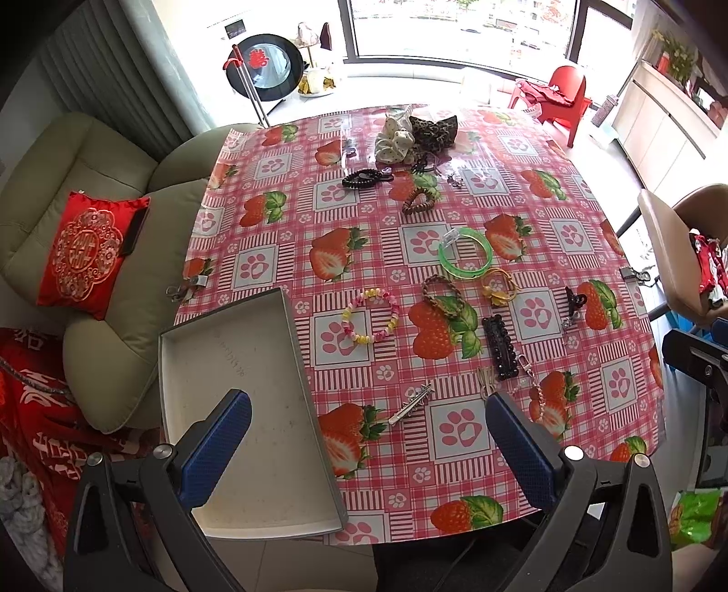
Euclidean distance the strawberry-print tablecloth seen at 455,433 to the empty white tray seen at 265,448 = 0.223 m
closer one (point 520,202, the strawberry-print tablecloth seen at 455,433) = The strawberry-print tablecloth seen at 455,433
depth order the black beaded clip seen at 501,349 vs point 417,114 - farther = Point 417,114
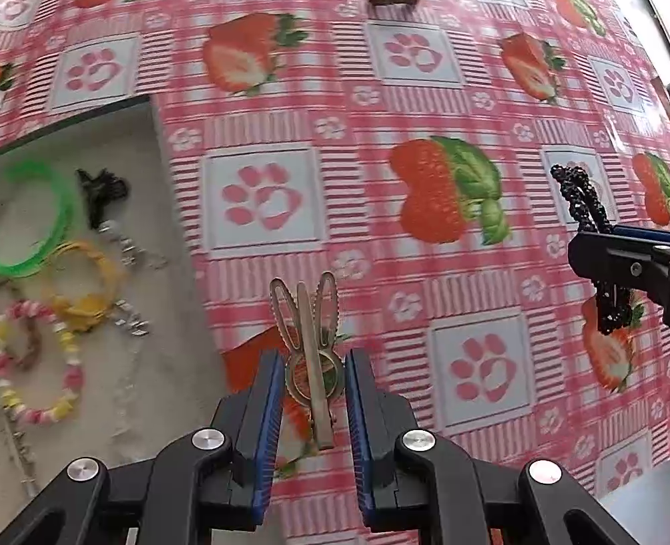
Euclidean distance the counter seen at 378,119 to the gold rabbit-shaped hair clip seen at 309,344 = 0.198 m
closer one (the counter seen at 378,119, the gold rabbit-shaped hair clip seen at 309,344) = The gold rabbit-shaped hair clip
